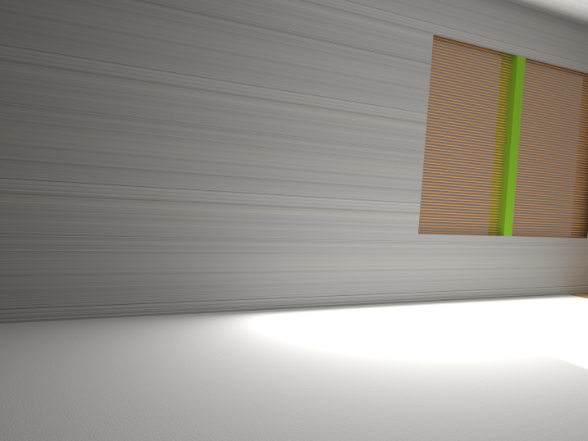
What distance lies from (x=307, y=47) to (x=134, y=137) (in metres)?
1.72

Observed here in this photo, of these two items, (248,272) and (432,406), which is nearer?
(432,406)

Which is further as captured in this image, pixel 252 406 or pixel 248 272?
pixel 248 272

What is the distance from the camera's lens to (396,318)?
6.13 metres

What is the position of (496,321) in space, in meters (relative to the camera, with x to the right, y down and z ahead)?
(1.76, 0.88, 6.33)

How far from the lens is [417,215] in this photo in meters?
6.97

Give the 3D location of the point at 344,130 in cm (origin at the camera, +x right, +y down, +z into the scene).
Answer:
(44, -80, 637)

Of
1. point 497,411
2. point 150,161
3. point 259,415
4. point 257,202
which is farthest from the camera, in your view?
point 257,202

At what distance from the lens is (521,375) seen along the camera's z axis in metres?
4.51

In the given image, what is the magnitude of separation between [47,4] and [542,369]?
13.3 feet

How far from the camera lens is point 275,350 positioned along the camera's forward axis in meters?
4.70

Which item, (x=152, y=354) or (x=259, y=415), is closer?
(x=259, y=415)

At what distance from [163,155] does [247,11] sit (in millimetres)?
1351

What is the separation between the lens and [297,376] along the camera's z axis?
4123 mm

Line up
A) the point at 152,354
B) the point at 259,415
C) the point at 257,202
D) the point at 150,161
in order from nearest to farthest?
1. the point at 259,415
2. the point at 152,354
3. the point at 150,161
4. the point at 257,202

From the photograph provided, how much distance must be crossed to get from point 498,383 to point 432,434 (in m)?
1.13

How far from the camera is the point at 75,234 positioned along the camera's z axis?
5.11 meters

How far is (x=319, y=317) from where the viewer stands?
591cm

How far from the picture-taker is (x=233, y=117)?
5.73 meters

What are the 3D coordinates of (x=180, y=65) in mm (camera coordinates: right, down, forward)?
(-854, -1174, 5434)

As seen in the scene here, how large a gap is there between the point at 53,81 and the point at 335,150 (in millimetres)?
2468

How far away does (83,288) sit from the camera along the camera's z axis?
17.0 feet

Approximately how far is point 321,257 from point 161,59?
2200 mm
